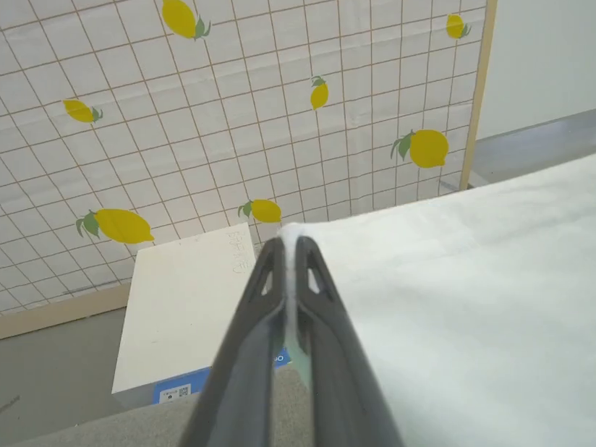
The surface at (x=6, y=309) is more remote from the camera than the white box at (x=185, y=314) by 13.6 centimeters.
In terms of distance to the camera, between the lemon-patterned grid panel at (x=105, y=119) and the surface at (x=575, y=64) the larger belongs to the surface at (x=575, y=64).
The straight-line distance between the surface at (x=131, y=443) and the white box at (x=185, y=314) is 34.0 centimeters.
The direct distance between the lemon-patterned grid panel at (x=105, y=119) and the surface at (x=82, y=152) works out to 6.8 centimeters.
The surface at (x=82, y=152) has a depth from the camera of 53.1 centimeters.
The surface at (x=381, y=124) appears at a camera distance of 63.4 centimeters.
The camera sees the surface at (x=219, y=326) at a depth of 50.1 centimeters.
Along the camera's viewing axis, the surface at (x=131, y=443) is 19.6 centimeters out.
